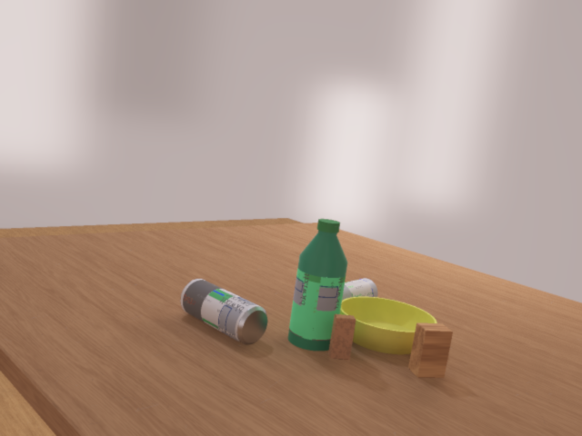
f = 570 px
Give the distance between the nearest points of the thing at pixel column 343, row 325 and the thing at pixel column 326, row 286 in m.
0.010
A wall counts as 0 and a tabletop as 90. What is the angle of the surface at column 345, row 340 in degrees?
0
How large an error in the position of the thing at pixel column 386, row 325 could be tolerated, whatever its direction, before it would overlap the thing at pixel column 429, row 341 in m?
0.028
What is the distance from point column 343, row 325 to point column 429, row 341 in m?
0.110
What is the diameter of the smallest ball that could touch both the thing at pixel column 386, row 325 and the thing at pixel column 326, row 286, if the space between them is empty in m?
0.014
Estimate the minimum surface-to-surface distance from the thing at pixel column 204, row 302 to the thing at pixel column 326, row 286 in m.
0.034
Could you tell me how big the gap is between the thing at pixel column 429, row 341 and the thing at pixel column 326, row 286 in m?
0.103
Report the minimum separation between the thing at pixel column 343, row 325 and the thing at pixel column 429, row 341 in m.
0.078
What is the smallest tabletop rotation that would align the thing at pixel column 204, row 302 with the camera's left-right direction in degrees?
44
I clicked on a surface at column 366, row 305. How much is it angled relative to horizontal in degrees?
82
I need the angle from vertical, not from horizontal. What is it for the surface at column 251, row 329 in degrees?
0
